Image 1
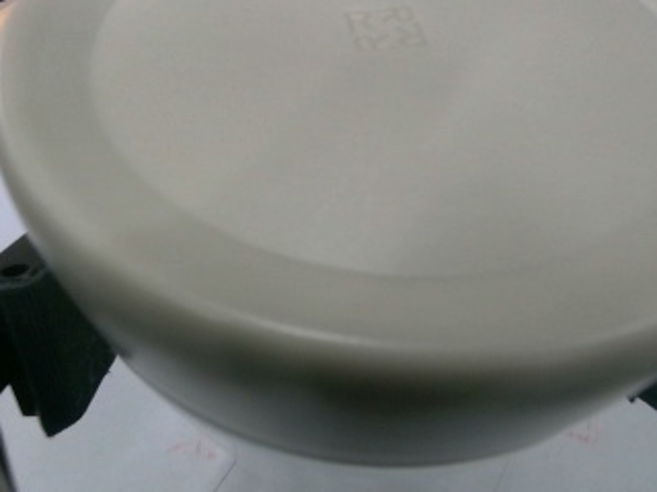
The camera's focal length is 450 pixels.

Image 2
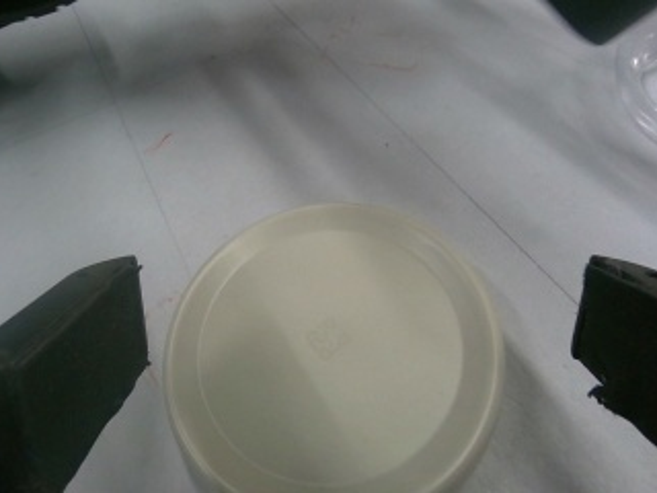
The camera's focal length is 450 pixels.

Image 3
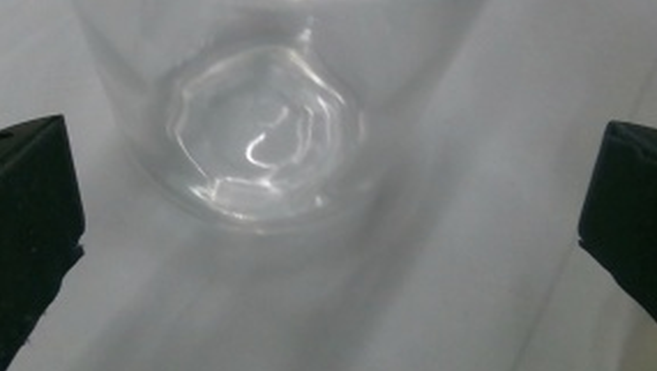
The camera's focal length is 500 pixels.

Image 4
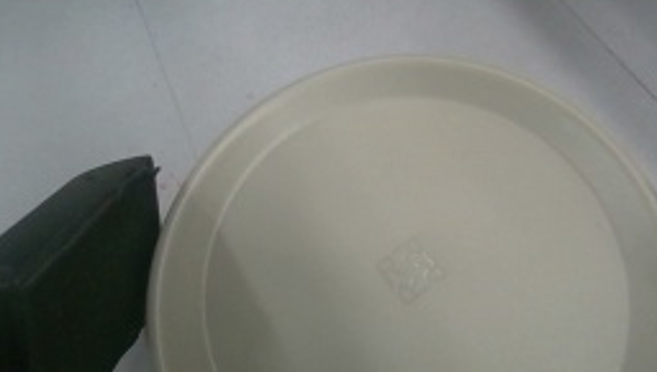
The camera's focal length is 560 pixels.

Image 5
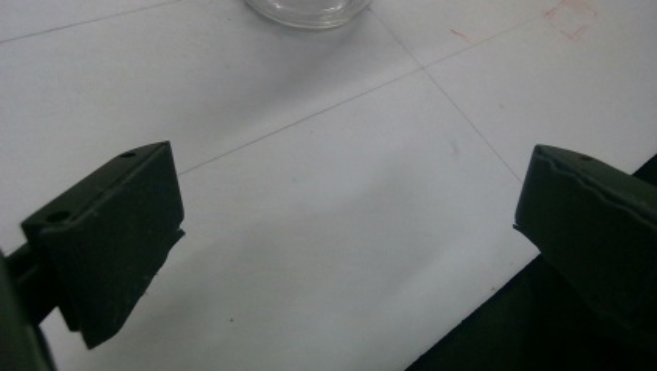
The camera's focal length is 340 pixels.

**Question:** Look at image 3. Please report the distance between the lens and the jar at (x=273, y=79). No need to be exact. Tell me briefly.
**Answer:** The jar at (x=273, y=79) sits about 0.17m away.

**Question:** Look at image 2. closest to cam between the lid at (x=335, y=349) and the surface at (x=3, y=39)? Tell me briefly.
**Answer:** Should be the lid at (x=335, y=349).

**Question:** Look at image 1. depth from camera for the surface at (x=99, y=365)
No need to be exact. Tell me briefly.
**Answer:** Close to 0.08m.

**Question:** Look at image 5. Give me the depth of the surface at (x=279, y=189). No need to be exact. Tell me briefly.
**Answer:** Estimated at 0.14m.

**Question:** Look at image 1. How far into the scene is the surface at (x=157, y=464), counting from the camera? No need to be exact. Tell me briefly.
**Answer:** Roughly 0.18m from the viewpoint.

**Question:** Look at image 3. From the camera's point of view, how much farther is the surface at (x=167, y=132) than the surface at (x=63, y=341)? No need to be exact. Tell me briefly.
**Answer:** I'd say 0.03m.

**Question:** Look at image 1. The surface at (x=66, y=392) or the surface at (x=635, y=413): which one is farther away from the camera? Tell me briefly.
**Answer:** The surface at (x=635, y=413), by depth.

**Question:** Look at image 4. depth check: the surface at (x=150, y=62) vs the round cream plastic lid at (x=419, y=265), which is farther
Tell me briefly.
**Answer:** That's the surface at (x=150, y=62).

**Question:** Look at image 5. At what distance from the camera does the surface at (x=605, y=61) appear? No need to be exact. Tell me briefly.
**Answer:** It's roughly 0.21m from the lens.

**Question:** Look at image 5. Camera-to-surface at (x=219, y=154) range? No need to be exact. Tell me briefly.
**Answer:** The depth is 0.14m.

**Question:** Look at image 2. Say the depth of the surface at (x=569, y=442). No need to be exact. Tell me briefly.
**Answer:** The depth is 0.11m.

